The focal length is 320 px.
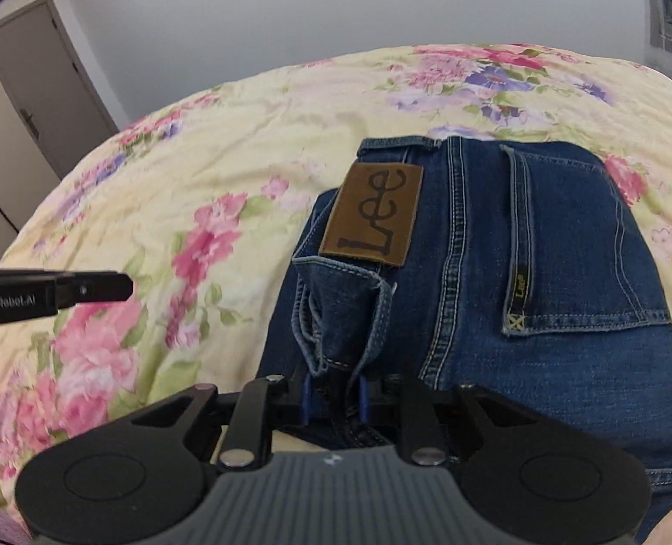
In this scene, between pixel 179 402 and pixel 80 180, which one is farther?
pixel 80 180

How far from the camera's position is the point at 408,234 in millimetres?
185

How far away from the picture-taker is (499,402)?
75 millimetres

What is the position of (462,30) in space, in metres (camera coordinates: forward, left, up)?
(1.244, -0.642, 1.251)

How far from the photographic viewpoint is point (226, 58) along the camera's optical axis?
172.5 centimetres

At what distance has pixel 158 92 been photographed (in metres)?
2.043

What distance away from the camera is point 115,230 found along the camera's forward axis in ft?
1.319

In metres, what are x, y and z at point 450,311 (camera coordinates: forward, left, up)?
(0.159, -0.059, -0.019)

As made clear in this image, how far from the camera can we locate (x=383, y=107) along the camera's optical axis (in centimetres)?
40.3

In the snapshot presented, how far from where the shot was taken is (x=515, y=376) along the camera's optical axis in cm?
13.7

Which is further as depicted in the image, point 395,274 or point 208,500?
point 395,274

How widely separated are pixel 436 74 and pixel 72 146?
8.859 ft

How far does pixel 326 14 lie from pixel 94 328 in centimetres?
184.2

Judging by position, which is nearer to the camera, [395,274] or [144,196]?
[395,274]

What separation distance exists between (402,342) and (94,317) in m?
0.340

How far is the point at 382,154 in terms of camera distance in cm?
22.1

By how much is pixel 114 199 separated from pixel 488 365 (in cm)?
57.1

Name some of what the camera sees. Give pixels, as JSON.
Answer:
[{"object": "folded pants", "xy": [491, 263]}]
